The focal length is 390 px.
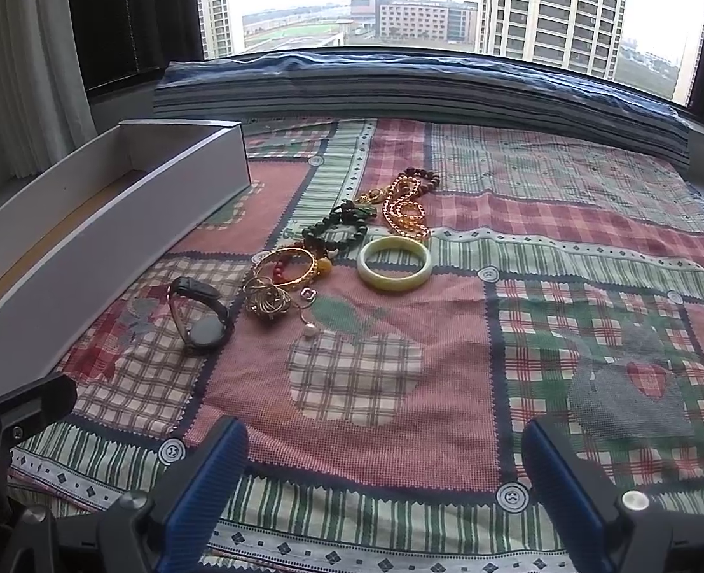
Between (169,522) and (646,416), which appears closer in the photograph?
(169,522)

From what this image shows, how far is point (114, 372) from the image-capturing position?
12.38 inches

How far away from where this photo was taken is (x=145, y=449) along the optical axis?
0.256 meters

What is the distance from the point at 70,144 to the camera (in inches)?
31.43

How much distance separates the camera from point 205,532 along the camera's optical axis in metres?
0.077

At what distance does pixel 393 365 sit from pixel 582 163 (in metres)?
0.542

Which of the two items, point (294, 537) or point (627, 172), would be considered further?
point (627, 172)

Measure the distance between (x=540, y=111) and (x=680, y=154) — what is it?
1.159 feet

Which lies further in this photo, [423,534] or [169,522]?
[423,534]

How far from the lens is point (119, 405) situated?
290 millimetres

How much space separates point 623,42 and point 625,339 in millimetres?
777

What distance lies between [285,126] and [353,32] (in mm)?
305

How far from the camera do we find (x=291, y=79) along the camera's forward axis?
27.80 inches

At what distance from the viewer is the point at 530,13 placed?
25.28 inches

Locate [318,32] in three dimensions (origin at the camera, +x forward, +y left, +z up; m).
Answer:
(0.777, 0.090, 0.598)

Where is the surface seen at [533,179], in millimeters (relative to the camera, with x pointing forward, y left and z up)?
(543, -277, 169)

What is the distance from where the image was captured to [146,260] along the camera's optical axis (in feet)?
1.394

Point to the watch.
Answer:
(201, 315)
